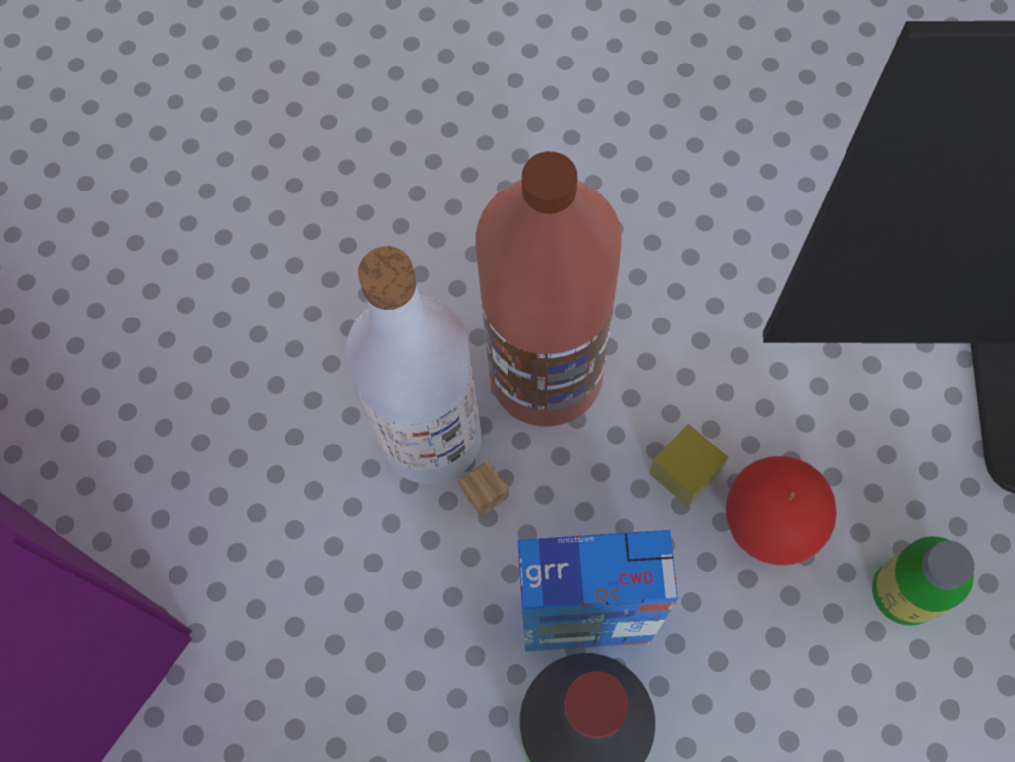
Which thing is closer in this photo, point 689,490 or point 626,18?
point 689,490

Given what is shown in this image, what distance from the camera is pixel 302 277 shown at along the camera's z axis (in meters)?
0.996

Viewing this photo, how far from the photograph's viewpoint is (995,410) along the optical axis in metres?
0.936

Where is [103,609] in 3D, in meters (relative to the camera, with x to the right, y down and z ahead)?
(-0.237, 0.134, 0.732)

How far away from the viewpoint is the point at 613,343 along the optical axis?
0.971m

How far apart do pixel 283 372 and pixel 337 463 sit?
0.086m

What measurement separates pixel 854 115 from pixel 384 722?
61.4 centimetres

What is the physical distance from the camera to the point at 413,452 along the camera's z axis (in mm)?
857

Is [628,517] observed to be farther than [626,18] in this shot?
No

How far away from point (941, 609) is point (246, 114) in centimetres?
66.8

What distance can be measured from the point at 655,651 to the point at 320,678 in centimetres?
24.0

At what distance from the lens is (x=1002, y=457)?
923 millimetres

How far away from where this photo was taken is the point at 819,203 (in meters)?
1.007

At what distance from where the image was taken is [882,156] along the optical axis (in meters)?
0.617

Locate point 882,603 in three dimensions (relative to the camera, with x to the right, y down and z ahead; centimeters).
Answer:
(26.6, 15.8, 88.6)

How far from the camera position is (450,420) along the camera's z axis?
815mm

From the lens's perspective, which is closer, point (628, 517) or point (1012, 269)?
point (1012, 269)
